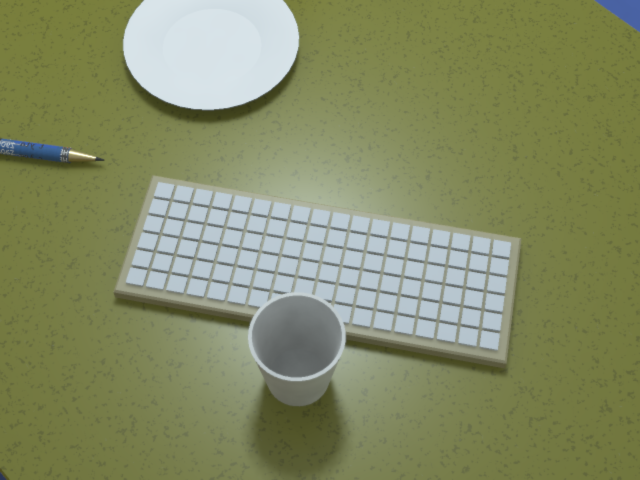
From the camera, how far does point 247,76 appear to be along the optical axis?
1108mm

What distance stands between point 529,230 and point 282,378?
1.015 feet

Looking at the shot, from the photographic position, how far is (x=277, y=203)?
101.8 cm

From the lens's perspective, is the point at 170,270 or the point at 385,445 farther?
the point at 170,270

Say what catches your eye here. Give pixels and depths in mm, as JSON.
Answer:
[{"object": "cup", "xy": [297, 346], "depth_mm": 954}]

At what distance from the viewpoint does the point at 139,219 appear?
1012mm

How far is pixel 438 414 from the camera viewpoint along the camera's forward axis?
3.054 ft

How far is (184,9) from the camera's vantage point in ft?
3.78

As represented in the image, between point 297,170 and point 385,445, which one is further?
point 297,170

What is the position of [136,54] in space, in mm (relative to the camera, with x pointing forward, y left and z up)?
(1114, 190, 192)

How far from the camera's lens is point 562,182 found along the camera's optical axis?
41.44 inches

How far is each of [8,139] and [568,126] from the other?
1.835 feet

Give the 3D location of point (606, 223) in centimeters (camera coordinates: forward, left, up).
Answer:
(102.9, -27.4, 1.6)

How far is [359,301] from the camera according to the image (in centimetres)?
96.7

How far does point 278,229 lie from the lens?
1004 mm

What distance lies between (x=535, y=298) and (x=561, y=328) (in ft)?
0.12

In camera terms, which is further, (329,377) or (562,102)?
(562,102)

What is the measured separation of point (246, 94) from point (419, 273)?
26.5 cm
